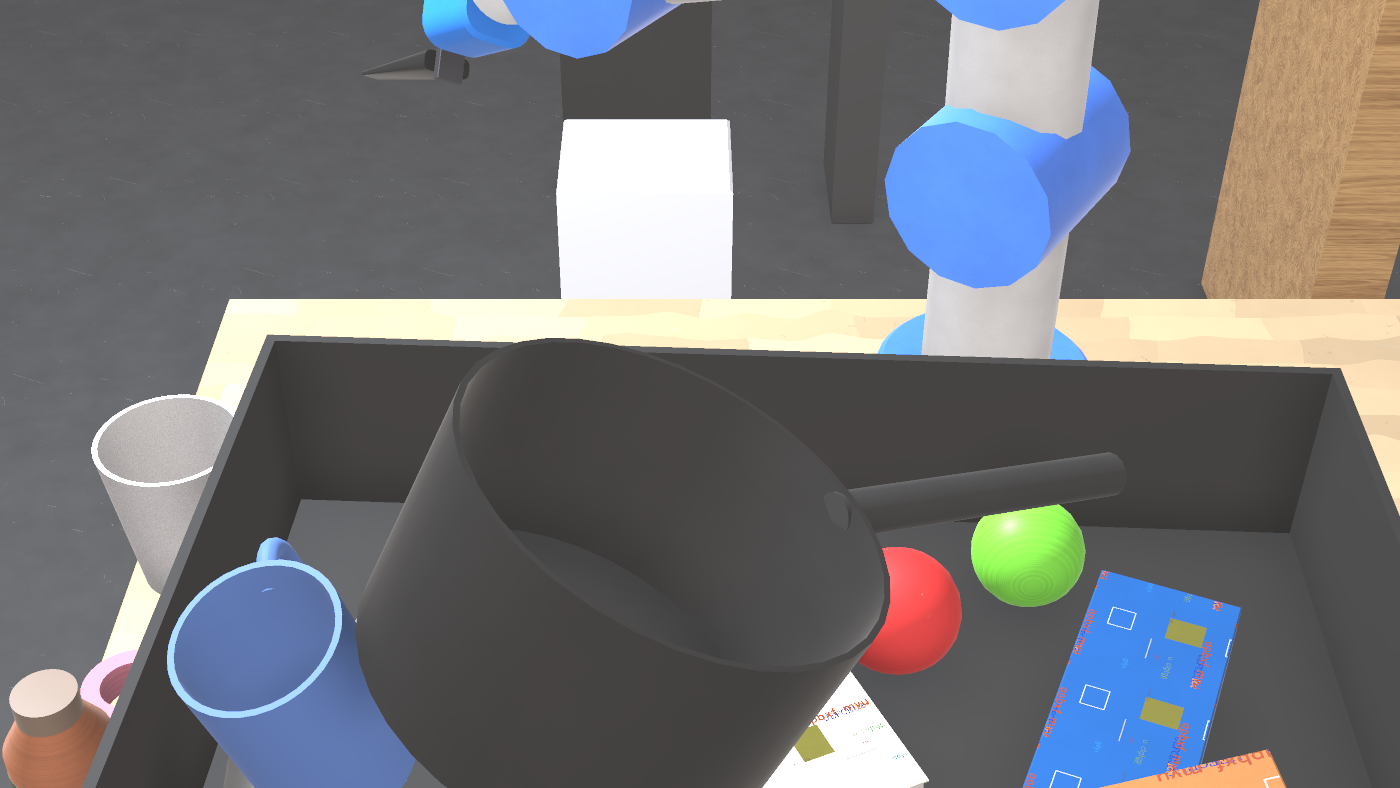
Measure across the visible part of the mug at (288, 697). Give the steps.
Actual span ≈ 7.0 cm
Opposite edges: (223, 749), (356, 645)
Span in pixels = √((356 − 223)² + (749 − 645)²) = 169 px
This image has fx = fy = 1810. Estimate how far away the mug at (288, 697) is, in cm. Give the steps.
Distance from the camera = focal length × actual span / span in pixels = 1810 × 7.0 / 169 = 75.0 cm
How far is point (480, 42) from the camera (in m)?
1.171
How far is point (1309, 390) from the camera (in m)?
1.005
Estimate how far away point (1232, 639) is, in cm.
90.0
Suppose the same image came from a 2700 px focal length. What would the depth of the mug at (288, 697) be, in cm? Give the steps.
Distance from the camera = focal length × actual span / span in pixels = 2700 × 7.0 / 169 = 111.8 cm
